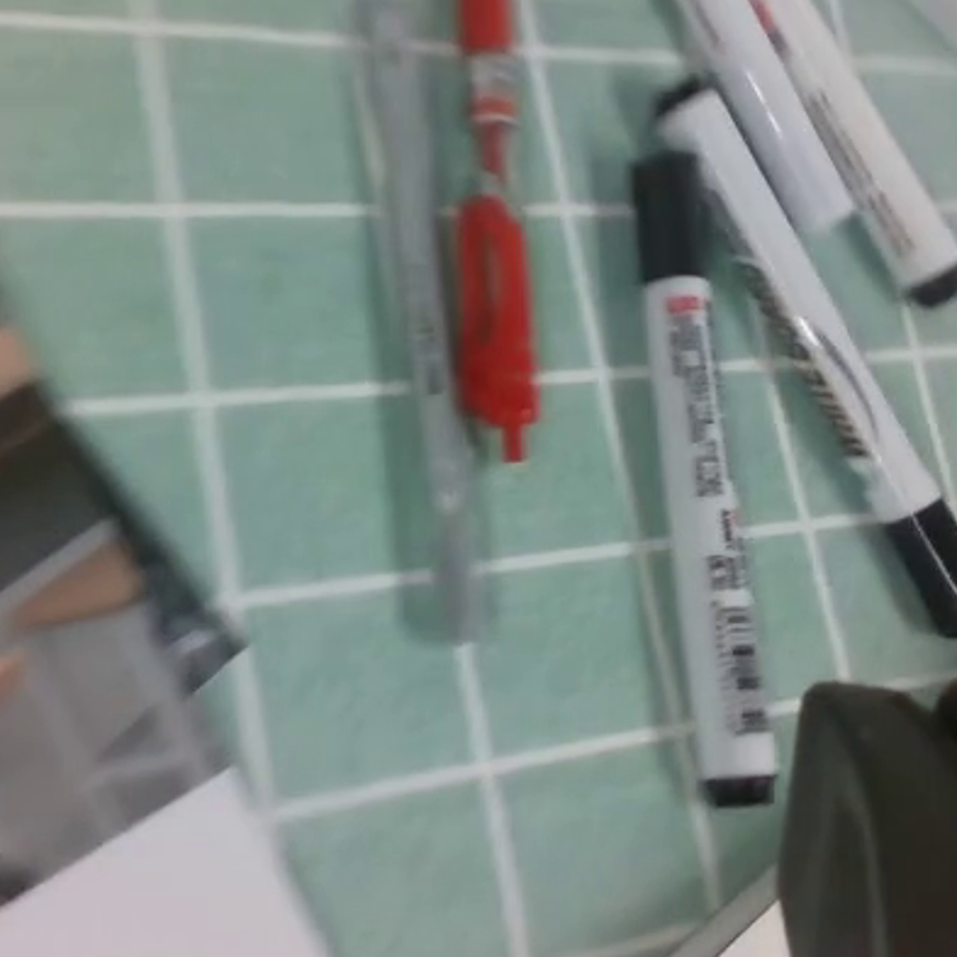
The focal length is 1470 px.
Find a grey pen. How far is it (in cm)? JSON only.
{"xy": [410, 232], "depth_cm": 31.6}
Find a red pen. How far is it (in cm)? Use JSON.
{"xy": [497, 383], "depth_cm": 30.7}
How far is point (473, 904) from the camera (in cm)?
28.4
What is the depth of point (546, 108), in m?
0.340
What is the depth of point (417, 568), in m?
0.297
